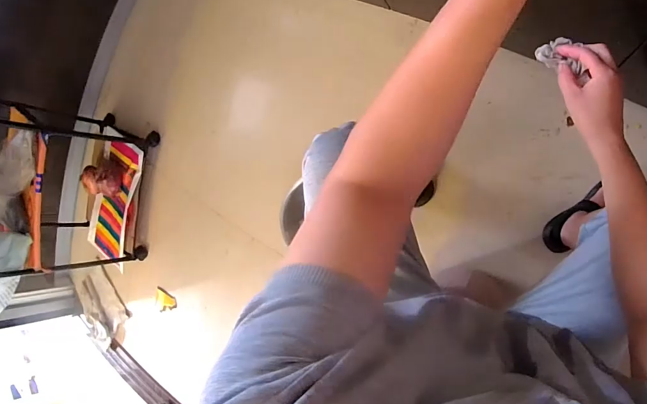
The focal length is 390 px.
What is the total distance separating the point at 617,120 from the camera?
12.20 inches

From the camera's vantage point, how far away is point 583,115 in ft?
1.074

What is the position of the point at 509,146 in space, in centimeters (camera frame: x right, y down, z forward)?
(41.2, -12.1, 79.7)

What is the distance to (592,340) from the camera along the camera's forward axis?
14.30 inches

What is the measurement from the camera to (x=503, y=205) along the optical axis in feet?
2.657

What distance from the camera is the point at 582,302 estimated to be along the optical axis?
0.382m

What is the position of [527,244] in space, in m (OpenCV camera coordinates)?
(0.432, 0.104, 0.764)

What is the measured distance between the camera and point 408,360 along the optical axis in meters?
0.221

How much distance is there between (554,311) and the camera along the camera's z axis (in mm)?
412

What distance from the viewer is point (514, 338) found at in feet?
0.930

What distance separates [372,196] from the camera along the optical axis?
0.905 feet
